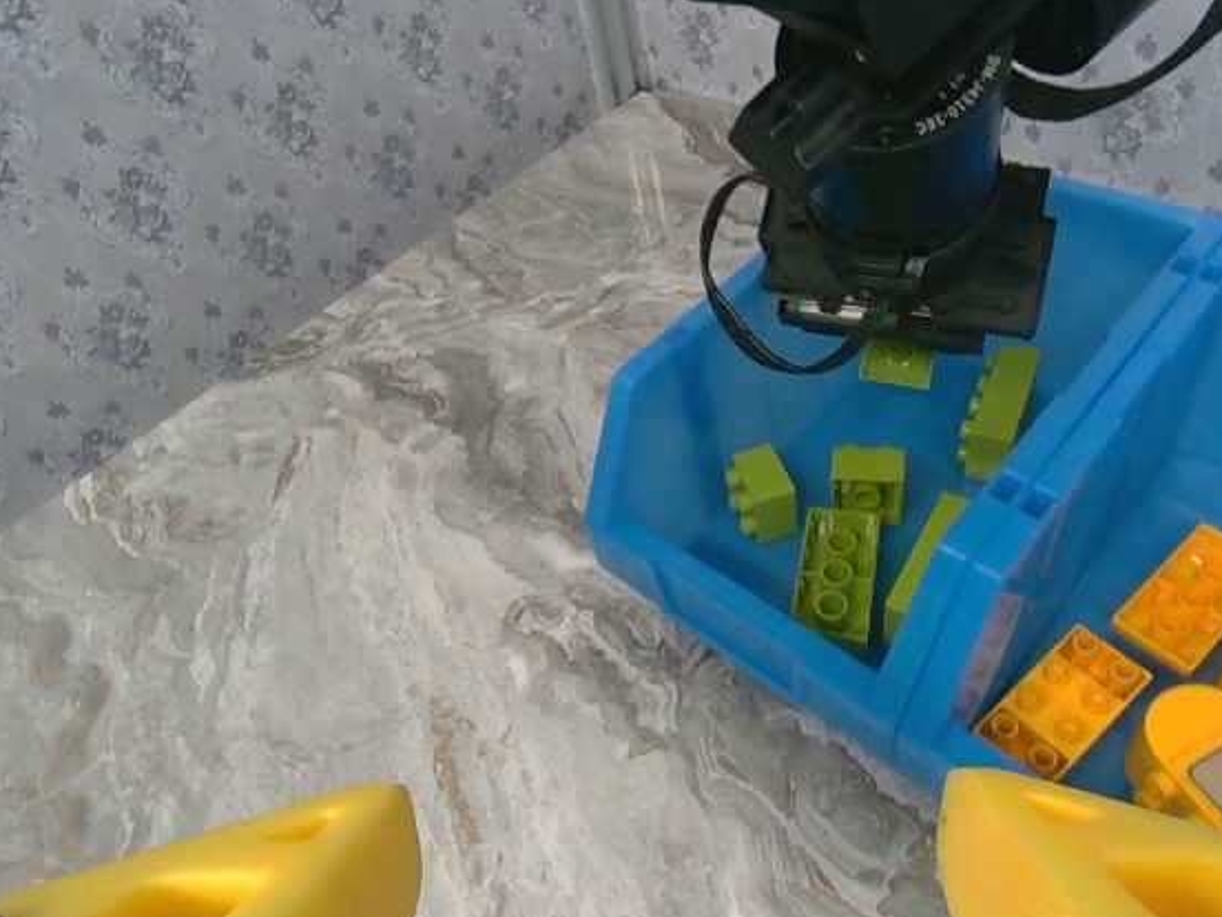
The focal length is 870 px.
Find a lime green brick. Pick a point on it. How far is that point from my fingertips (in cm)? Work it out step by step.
Where the fingertips would meet: at (677, 818), depth: about 9.3 cm
Lime green brick: at (760, 483), depth: about 38.8 cm
Forward = object depth - fingertip depth = 38.8 - 9.3 = 29.5 cm
Right of the fingertips: about 4.1 cm
Down from the fingertips: about -3.8 cm
Total distance = sqrt(forward^2 + right^2 + down^2) = sqrt(29.5^2 + 4.1^2 + (-3.8)^2) = 30.0 cm
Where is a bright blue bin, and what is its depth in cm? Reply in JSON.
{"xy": [676, 424], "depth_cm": 36.3}
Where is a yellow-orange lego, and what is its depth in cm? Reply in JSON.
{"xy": [1187, 605], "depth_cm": 32.7}
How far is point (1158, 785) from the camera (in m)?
0.282
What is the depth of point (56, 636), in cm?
44.2
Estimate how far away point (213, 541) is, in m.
0.470
